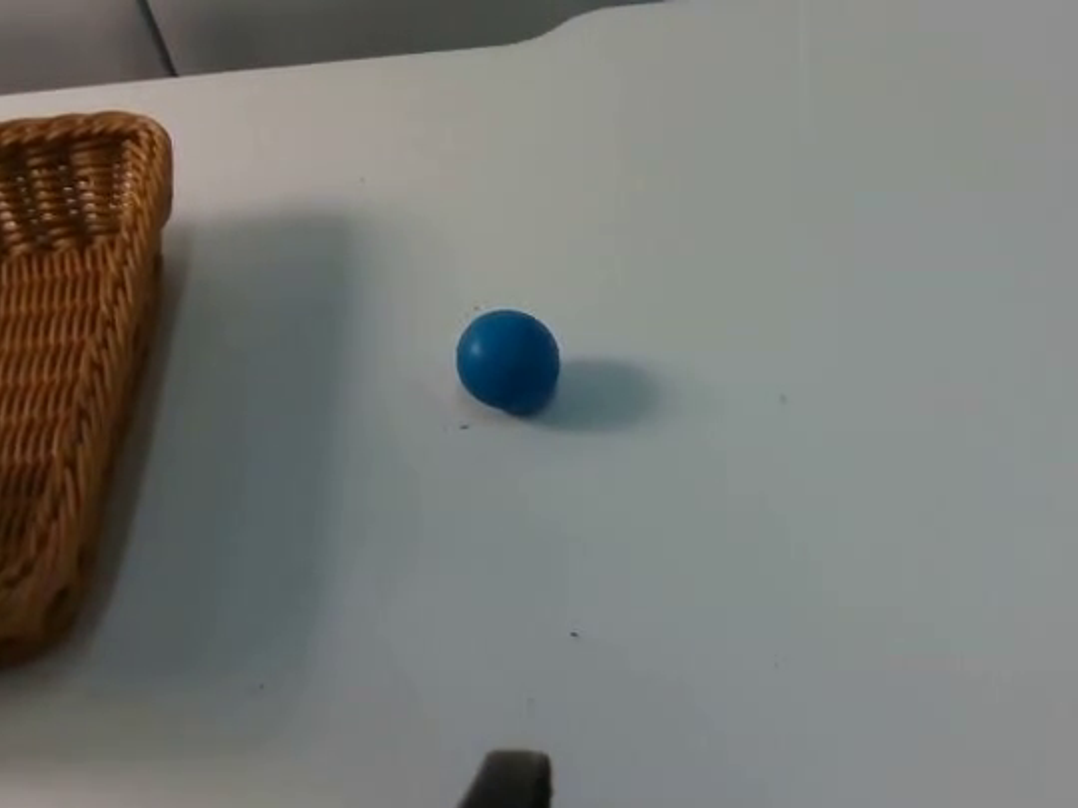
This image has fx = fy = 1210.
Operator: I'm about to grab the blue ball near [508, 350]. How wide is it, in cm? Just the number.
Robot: 4
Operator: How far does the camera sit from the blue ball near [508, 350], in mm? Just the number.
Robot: 502
